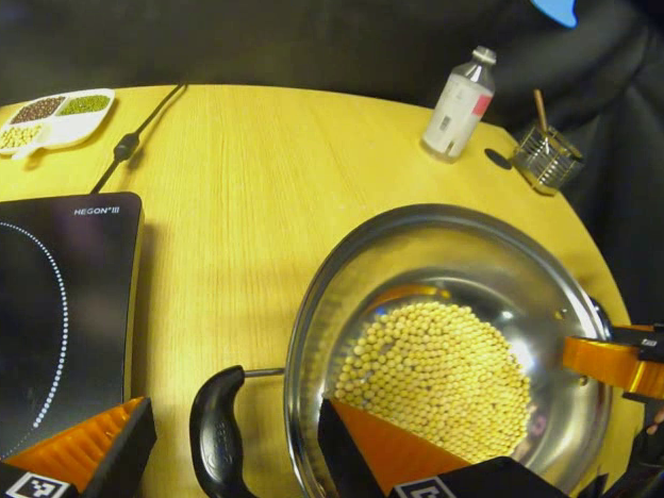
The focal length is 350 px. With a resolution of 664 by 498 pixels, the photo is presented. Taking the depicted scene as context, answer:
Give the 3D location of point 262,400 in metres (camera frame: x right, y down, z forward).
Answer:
(-0.037, 0.103, 0.181)

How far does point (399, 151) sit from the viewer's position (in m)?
0.407

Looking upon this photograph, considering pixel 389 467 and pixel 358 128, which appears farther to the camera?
pixel 358 128

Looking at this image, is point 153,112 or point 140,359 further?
point 153,112

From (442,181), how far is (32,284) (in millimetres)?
412

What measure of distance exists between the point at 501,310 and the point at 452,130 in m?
0.250

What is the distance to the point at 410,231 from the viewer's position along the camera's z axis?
0.223 m

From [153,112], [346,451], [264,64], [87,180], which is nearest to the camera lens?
[346,451]

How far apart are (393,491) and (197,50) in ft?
1.705

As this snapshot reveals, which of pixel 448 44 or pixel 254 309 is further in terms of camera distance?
pixel 448 44

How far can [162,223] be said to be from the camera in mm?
245

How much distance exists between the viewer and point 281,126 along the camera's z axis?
37.8cm

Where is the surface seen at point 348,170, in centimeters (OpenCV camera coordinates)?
(2.0, -9.3, 35.1)

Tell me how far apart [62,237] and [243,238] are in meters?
0.136

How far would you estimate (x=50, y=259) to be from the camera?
0.153 m

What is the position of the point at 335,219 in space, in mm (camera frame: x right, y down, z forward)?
(4, -29, 298)

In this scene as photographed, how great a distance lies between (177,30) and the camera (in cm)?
32.6

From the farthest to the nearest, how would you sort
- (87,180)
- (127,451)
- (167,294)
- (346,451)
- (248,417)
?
(87,180)
(167,294)
(248,417)
(346,451)
(127,451)

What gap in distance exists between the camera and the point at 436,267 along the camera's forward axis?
0.824 feet

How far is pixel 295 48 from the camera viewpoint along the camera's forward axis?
39.8 cm

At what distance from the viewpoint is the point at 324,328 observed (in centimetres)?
18.2

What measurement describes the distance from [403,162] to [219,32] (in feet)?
1.000

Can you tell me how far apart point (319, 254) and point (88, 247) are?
0.557ft
